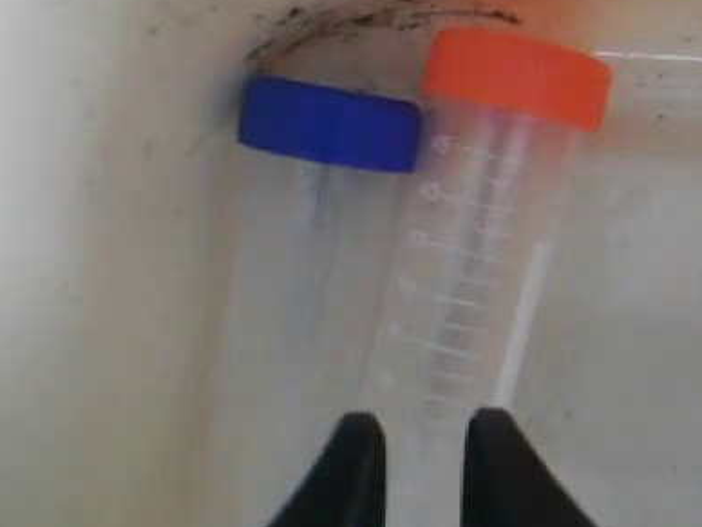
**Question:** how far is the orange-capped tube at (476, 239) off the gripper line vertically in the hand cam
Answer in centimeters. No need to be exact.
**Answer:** 1 centimeter up

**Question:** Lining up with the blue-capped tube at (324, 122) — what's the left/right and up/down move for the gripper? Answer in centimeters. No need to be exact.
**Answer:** 2 centimeters left, 3 centimeters up

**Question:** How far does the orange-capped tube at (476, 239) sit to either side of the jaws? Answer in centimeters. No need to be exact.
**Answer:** 1 centimeter right

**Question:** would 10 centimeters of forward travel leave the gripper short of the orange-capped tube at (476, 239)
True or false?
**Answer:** false

